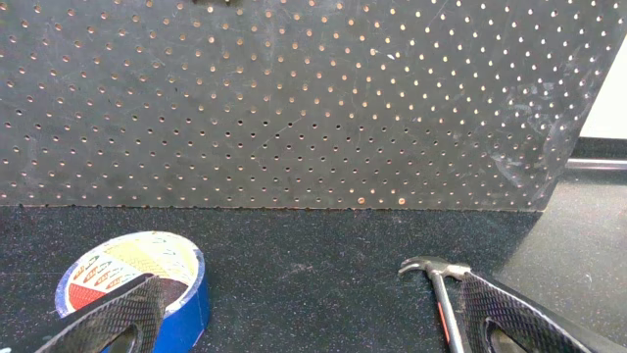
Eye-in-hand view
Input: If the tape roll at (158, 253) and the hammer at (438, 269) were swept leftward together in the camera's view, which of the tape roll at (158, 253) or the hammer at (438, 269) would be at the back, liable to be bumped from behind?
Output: The hammer.
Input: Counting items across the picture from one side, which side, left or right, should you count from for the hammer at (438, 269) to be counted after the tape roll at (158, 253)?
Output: Left.
